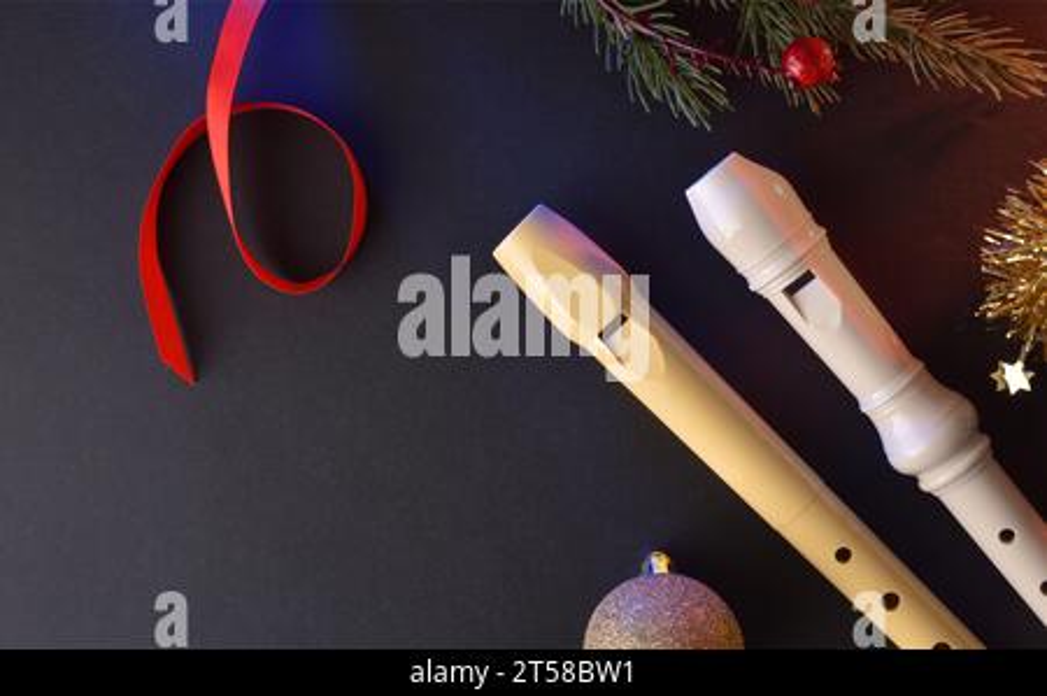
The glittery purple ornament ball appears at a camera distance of 0.77 m.
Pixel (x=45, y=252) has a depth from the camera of 0.89 m.
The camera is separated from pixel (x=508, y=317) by 0.87 m.
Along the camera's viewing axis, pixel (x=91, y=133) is 0.88 m out.
